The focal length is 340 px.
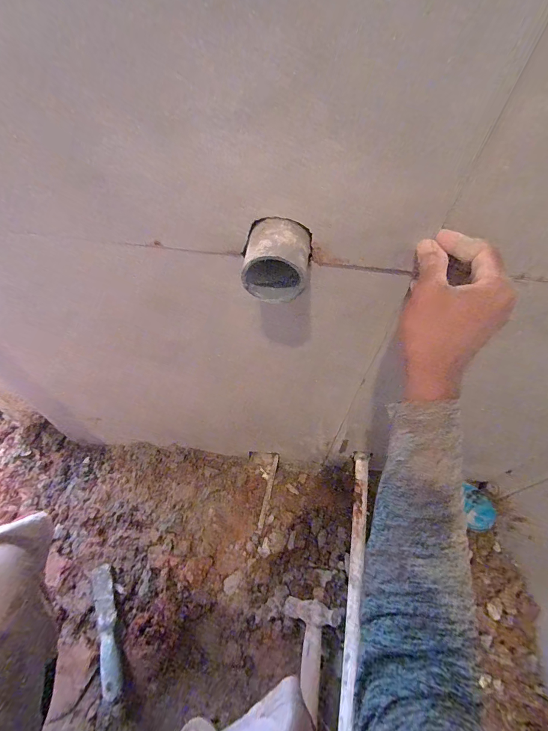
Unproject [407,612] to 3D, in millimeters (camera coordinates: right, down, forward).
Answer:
(104, 193, 268)

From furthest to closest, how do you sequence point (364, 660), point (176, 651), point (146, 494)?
point (146, 494), point (176, 651), point (364, 660)

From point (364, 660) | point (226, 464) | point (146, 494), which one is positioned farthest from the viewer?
point (226, 464)

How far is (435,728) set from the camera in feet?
0.726

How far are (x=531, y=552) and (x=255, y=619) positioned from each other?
1.888 feet

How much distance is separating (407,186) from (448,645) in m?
0.359

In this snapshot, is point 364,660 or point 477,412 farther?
point 477,412

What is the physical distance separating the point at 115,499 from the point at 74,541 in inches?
3.71

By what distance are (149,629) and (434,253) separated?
2.375 ft

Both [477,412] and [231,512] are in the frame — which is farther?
[477,412]

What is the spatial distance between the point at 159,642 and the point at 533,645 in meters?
0.665

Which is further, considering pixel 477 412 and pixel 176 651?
pixel 477 412

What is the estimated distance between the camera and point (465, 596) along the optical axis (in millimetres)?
269

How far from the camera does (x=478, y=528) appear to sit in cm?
75.3

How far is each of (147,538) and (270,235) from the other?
0.625 meters

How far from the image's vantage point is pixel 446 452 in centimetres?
27.2

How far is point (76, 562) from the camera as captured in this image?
63.5cm

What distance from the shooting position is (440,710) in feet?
0.754

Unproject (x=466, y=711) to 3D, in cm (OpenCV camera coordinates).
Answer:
(13.1, 23.6, 23.4)

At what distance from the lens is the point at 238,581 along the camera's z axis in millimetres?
659

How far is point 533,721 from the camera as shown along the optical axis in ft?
1.855

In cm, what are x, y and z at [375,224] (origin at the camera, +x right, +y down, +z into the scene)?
(9.0, -12.5, 30.4)

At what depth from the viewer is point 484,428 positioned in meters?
0.809
